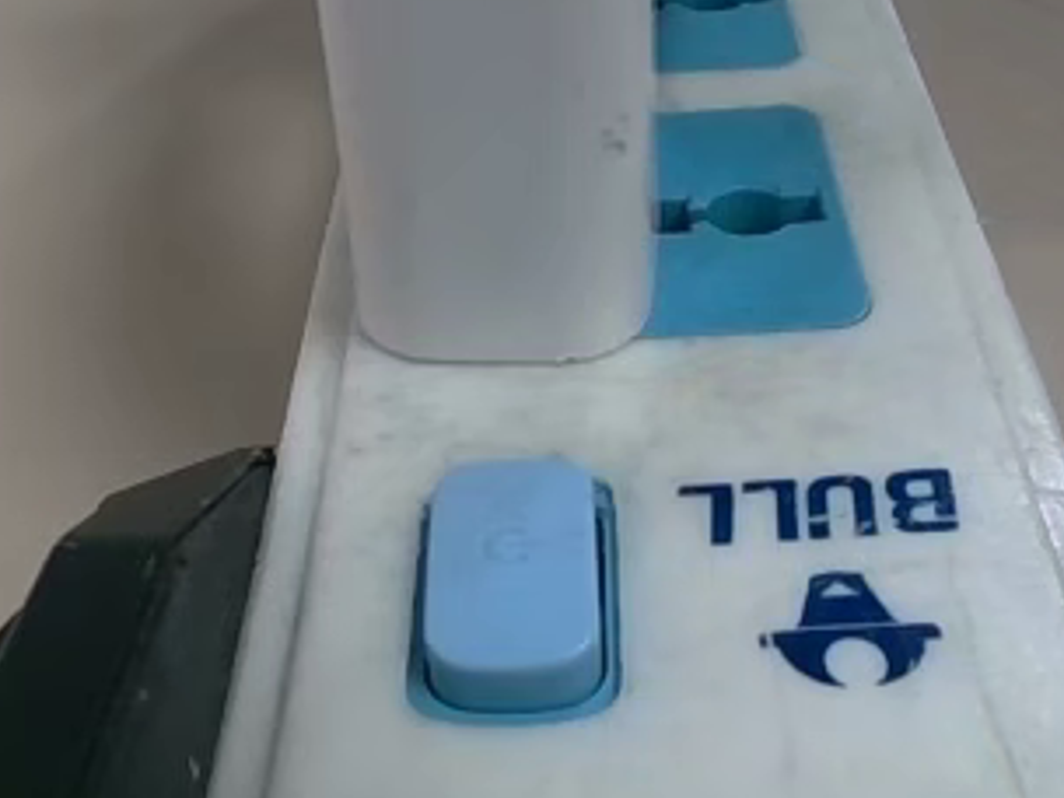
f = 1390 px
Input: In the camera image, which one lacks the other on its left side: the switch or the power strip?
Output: The switch.
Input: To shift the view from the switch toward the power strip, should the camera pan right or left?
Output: Right.
